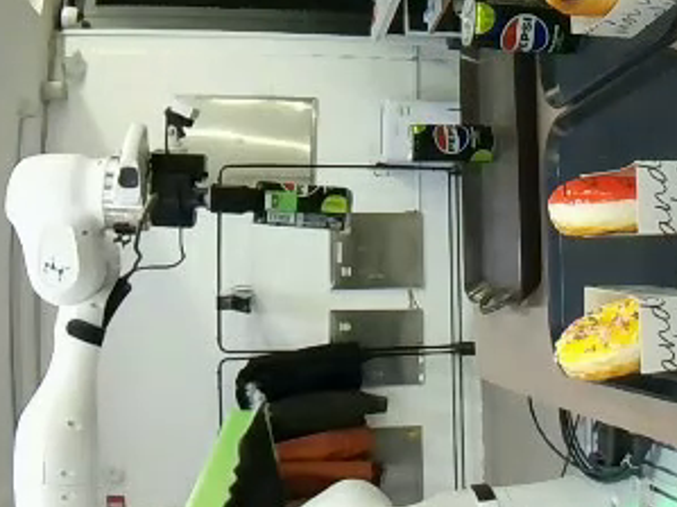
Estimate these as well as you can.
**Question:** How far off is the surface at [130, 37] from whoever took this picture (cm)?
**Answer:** 496.0 centimeters from the camera.

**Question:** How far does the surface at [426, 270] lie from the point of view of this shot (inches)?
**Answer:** Around 193.6 inches.

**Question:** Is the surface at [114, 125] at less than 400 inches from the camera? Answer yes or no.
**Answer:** yes

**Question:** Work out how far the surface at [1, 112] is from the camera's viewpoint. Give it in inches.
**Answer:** 167.1 inches from the camera.

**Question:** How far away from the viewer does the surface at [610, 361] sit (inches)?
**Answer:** Estimated at 21.2 inches.

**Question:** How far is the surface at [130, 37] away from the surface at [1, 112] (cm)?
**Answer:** Around 107.5 centimeters.

